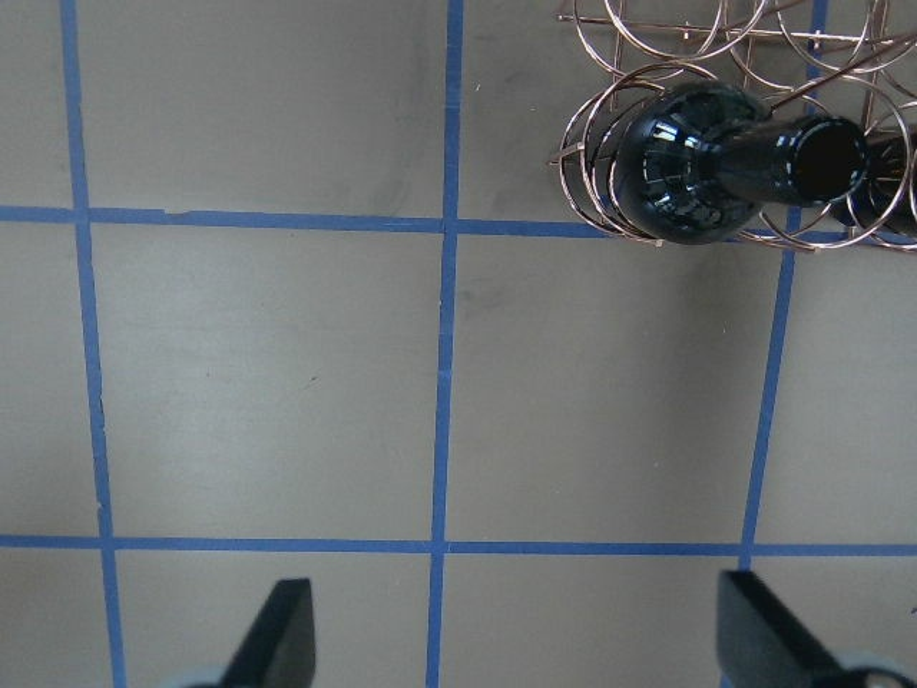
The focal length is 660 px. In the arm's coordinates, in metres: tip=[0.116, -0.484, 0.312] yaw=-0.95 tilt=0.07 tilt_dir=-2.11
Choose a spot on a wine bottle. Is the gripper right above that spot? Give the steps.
Wine bottle: at (702, 154)
Going straight down, the gripper lands at: (466, 355)
Error right in the image ≈ 0.091 m
Error up in the image ≈ 0.115 m
Image right, in the arm's axes = (cos(yaw), sin(yaw)) = (cos(-0.95), sin(-0.95)) = (0.582, -0.813)
Image up, in the arm's axes = (-sin(yaw), cos(yaw)) = (0.813, 0.582)
Move = error right × image right + error up × image up = 0.091 × (0.582, -0.813) + 0.115 × (0.813, 0.582) = (0.146, -0.007) m
Target = tip + move = (0.116, -0.484) + (0.146, -0.007) = (0.262, -0.491) m
Length of the move = √(0.146² + (-0.007)²) = 0.146 m
Lined up (within 0.02 m)? 0.146 ≥ 0.02, so no
